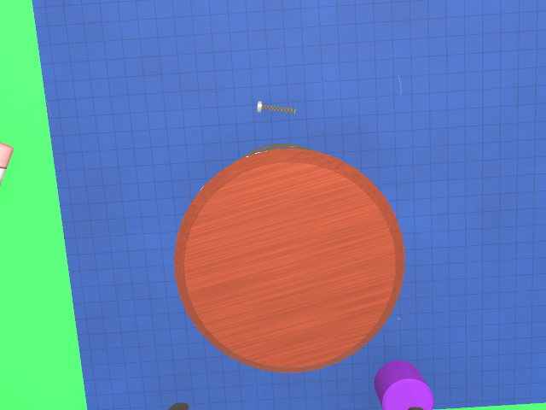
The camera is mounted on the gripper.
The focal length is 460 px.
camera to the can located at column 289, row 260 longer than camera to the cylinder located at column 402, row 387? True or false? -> False
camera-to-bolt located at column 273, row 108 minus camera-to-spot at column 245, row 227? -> 9.9 centimetres
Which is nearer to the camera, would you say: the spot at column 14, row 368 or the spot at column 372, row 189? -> The spot at column 372, row 189
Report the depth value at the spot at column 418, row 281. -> 25.9 centimetres
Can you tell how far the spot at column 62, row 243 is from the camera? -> 25.7 centimetres
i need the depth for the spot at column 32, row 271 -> 25.9 centimetres
